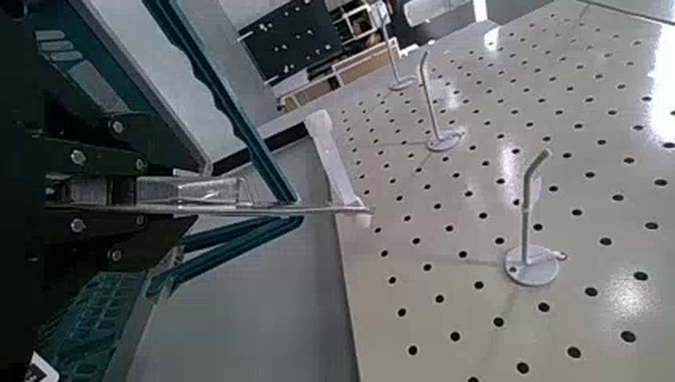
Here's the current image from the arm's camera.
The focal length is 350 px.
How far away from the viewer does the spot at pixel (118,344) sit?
212 mm

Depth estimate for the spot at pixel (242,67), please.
4057 mm

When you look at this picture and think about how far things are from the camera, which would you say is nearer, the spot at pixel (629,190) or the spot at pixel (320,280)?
the spot at pixel (629,190)

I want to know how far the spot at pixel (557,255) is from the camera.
231 mm

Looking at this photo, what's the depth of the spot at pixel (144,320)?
221 mm

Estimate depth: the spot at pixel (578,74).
361 mm

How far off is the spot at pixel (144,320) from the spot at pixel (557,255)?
277 mm

